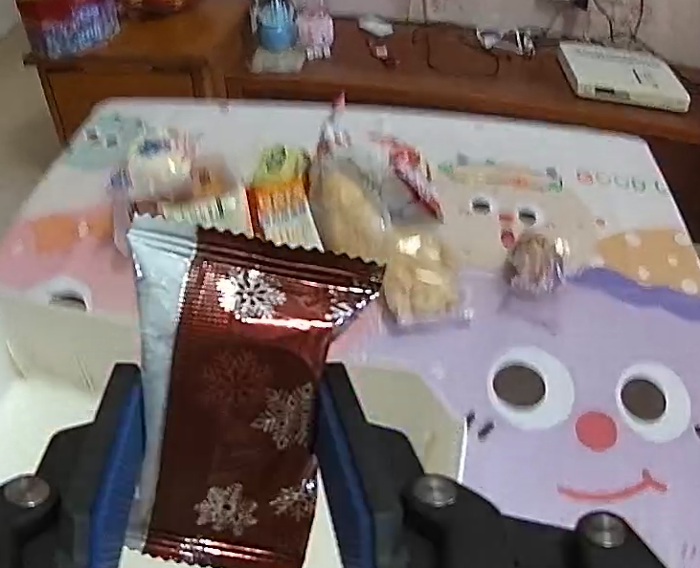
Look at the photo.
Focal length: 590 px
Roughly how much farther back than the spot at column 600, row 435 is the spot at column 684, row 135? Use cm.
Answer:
around 86.0cm
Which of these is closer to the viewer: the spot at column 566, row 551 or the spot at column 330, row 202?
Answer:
the spot at column 566, row 551
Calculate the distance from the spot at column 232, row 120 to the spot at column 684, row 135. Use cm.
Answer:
around 115.0cm
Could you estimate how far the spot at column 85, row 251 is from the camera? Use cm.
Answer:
around 48.4cm
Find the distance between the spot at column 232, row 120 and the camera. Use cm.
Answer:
around 63.0cm
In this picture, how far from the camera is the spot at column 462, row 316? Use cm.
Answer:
around 44.8cm
